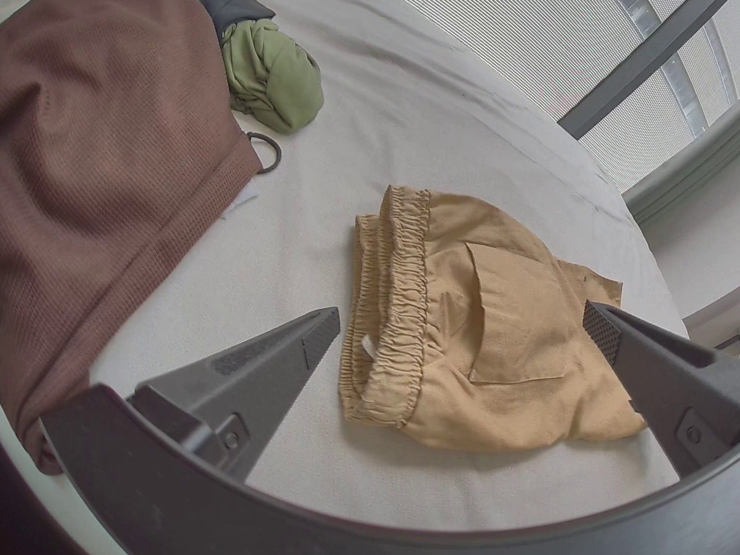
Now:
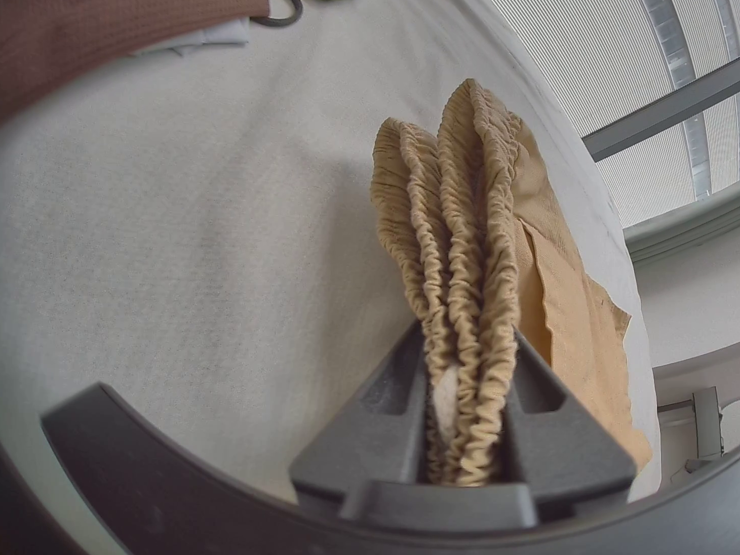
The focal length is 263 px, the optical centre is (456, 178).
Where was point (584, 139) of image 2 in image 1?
[565, 117]
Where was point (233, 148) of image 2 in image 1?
[278, 263]
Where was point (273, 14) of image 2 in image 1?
[265, 165]
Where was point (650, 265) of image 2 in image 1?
[660, 218]
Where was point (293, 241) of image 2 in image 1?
[325, 302]
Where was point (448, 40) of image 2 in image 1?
[393, 108]
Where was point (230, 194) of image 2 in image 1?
[286, 288]
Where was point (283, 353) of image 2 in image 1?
[335, 360]
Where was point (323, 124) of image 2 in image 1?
[320, 228]
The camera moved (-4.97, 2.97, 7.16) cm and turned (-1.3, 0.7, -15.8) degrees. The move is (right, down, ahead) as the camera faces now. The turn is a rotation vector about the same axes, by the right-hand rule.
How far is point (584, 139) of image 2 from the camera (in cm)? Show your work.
Same point in image 1: (565, 117)
Lens distortion: too large to triangulate
Depth by eye ≈ 137.0 cm
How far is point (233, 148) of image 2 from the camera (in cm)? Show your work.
Same point in image 1: (278, 263)
Lens distortion: too large to triangulate
Depth by eye ≈ 7.7 cm
